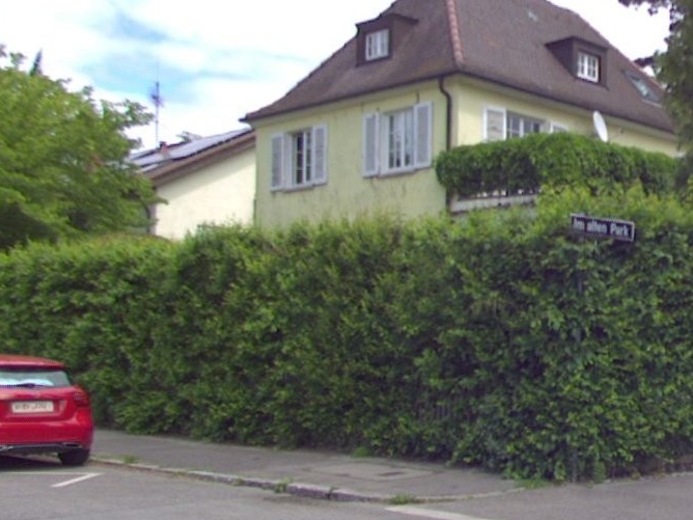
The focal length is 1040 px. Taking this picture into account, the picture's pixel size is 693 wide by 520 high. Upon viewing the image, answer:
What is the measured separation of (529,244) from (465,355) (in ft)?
7.35

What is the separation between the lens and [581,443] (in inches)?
424

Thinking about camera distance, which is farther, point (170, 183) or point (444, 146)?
point (170, 183)

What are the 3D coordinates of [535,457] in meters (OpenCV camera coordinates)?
(2.04, 2.09, 11.05)

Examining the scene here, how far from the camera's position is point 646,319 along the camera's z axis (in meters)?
11.1

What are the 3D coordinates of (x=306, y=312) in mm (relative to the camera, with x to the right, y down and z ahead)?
(-489, 706, 14584)

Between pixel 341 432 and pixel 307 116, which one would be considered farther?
pixel 307 116

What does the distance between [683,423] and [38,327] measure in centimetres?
1476

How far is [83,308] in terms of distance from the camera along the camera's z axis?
20144 mm

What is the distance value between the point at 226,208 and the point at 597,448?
32790 mm

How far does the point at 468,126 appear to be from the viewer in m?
23.7

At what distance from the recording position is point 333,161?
27028mm

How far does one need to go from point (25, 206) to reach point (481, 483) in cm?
1880

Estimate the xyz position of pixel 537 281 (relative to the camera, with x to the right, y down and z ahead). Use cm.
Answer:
(221, 23, 1188)

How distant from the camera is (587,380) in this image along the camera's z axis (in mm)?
10827

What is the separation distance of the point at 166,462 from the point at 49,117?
53.3 feet

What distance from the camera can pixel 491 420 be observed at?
11.8 m

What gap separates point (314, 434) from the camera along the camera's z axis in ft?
48.1

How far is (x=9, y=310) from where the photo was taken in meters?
22.8

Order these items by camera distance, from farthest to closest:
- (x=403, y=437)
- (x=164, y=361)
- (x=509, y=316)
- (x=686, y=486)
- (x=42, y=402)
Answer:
(x=164, y=361)
(x=42, y=402)
(x=403, y=437)
(x=509, y=316)
(x=686, y=486)

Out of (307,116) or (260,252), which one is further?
(307,116)

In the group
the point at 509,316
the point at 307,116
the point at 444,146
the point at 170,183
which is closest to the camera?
the point at 509,316

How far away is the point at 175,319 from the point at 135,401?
80.1 inches
